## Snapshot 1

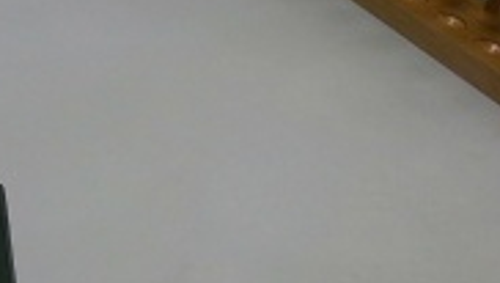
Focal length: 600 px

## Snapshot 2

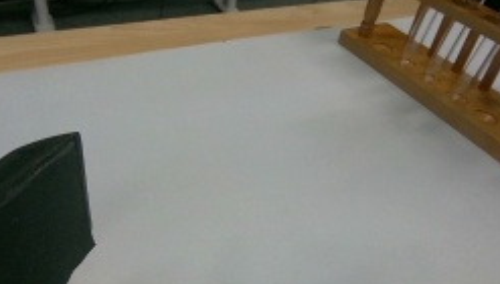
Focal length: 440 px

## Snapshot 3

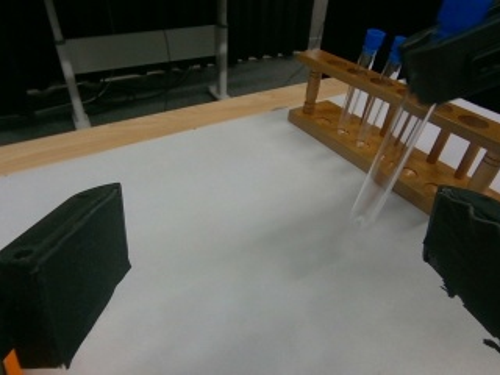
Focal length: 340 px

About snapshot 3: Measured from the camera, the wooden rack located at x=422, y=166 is 13.6 in away.
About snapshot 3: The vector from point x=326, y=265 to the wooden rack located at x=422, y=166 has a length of 6.5 in.
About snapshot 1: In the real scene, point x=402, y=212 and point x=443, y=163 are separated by 1.7 in, point to point.
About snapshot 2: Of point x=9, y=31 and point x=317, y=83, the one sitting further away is point x=9, y=31.
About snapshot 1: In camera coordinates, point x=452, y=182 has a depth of 10.2 in.
